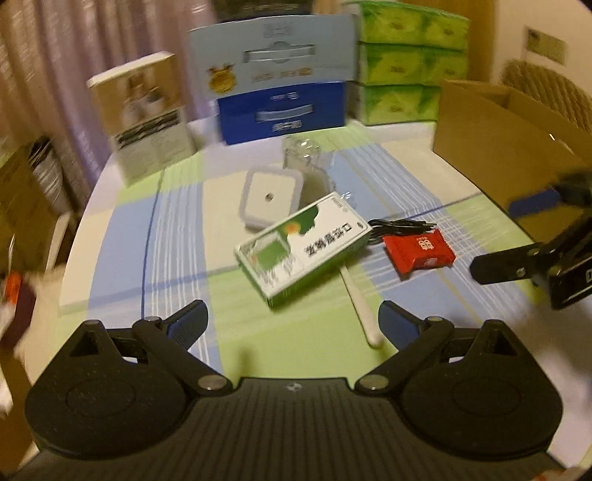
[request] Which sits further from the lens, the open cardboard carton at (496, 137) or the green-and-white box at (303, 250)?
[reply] open cardboard carton
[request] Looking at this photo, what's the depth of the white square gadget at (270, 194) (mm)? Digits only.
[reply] 278
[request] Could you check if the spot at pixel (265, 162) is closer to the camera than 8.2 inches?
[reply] no
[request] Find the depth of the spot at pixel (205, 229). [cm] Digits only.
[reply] 30.5
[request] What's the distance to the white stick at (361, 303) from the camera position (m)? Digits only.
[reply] 0.225
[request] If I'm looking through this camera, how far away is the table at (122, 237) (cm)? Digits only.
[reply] 30.4
